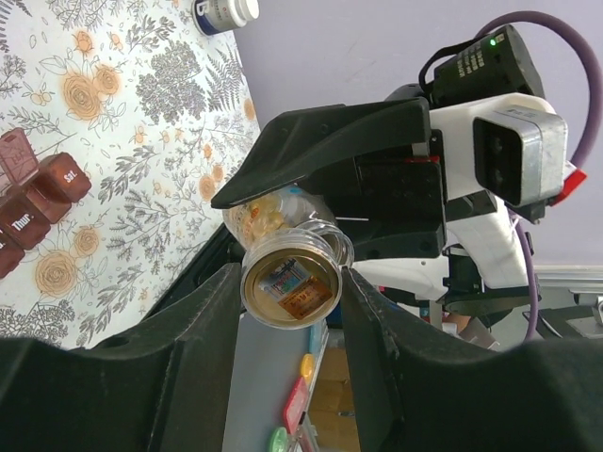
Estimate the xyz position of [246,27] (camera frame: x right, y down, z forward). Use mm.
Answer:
(-87, -367, 668)

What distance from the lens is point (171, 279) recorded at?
469 millimetres

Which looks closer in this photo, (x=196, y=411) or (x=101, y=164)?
(x=196, y=411)

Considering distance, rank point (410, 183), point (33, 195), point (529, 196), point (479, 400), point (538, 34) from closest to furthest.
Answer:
point (479, 400), point (529, 196), point (410, 183), point (33, 195), point (538, 34)

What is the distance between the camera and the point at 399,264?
0.52m

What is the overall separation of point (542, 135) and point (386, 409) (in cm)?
15.3

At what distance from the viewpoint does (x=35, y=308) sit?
0.31m

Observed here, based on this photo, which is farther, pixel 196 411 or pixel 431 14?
pixel 431 14

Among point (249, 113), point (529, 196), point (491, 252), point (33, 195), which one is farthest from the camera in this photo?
point (249, 113)

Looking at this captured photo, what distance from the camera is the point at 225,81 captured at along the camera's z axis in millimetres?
612

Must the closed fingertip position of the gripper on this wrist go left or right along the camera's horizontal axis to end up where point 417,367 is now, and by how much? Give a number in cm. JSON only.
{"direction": "right", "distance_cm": 2.0}

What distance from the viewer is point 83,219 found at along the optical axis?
35.4 centimetres

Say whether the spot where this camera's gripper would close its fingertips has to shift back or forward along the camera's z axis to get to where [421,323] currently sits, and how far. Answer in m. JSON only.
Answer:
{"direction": "back", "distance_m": 0.061}

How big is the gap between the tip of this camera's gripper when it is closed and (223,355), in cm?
4.7

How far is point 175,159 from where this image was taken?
486 millimetres

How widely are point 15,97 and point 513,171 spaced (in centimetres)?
36.6

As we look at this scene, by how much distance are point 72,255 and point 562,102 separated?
71.9 centimetres

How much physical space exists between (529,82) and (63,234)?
0.38 metres

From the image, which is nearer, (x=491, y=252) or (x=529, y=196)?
(x=529, y=196)

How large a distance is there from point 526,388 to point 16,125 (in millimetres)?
378

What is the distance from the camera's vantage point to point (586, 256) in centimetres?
72.1

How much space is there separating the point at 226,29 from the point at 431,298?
49.3 cm

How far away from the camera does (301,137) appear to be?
222mm

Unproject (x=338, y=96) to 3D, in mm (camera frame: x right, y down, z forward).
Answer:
(84, -250, 695)

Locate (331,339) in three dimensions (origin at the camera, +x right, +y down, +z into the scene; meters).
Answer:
(0.270, 0.801, 2.688)

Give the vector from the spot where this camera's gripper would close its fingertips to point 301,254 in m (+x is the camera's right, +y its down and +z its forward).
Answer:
(0.004, -0.009, -0.013)

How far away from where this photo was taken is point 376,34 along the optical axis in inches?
24.47
